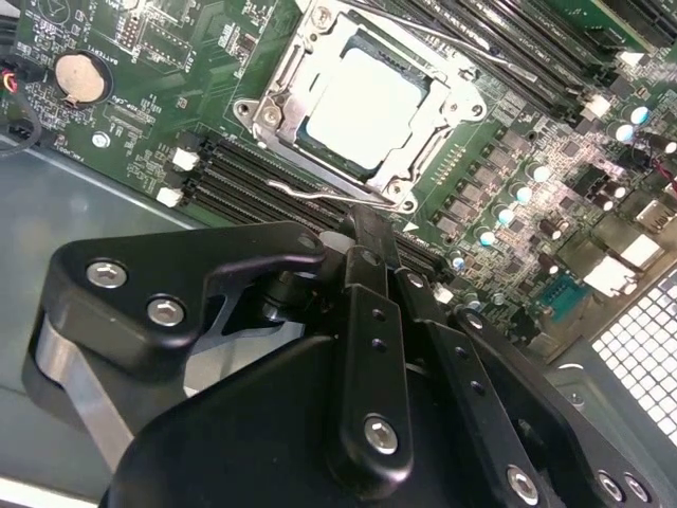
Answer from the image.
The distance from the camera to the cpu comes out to 7 inches.
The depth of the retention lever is 8 inches.
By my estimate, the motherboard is 8 inches from the camera.
